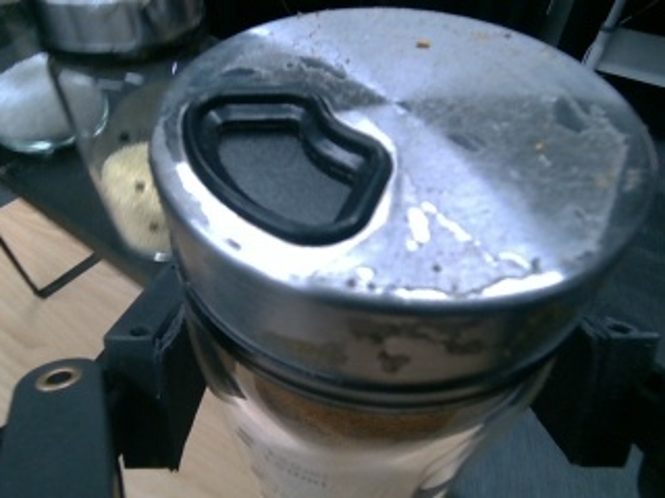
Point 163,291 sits 8 centimetres from the camera.
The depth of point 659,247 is 22 centimetres.
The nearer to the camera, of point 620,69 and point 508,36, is point 508,36.
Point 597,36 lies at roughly 170 centimetres from the camera.
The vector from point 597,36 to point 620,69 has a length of 16 centimetres.
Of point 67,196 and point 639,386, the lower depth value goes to point 639,386.
